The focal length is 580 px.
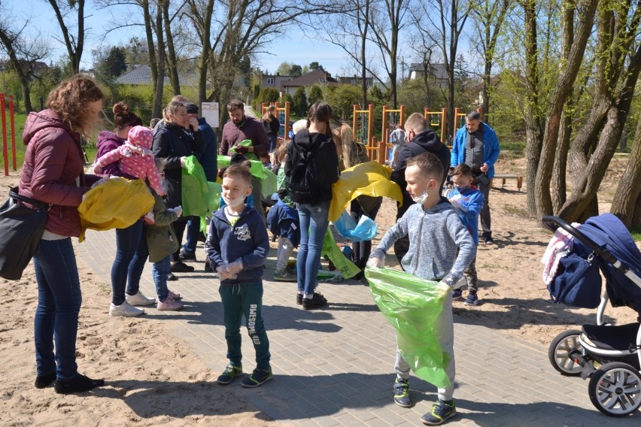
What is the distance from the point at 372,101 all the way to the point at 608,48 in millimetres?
37555

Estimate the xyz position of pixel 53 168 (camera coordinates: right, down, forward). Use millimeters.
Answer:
(-1659, -283, 3611)

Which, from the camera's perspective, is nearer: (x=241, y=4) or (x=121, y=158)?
(x=121, y=158)

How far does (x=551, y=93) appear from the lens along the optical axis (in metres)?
11.6

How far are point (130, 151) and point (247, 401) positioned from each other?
230 cm

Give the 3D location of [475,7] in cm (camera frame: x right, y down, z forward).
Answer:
(315, -421, 1182)

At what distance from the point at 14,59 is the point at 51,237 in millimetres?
34693

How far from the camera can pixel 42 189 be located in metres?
3.58

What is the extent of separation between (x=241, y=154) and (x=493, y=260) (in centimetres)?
401

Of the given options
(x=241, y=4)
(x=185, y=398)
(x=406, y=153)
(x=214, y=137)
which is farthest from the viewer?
(x=241, y=4)

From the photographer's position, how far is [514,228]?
11273mm

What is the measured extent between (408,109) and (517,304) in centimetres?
4458

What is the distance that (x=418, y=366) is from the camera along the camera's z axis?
147 inches

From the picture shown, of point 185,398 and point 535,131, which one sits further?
point 535,131

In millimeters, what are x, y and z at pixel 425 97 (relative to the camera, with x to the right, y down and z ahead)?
(9075, -10050, 50188)

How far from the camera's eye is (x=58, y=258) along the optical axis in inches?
149

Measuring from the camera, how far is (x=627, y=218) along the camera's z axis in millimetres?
10992

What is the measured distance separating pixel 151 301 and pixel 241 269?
7.96ft

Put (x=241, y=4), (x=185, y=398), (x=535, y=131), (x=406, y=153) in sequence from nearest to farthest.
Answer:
(x=185, y=398) → (x=406, y=153) → (x=535, y=131) → (x=241, y=4)

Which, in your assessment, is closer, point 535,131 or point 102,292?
point 102,292

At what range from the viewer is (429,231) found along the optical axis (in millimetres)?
3812

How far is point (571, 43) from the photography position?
11047 millimetres

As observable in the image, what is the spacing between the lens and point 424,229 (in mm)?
3836
